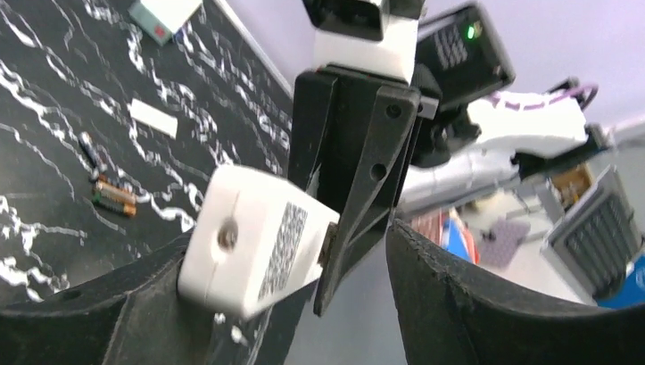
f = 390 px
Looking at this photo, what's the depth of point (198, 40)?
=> 590 mm.
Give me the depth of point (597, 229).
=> 739 mm.
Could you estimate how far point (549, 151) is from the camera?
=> 454 mm.
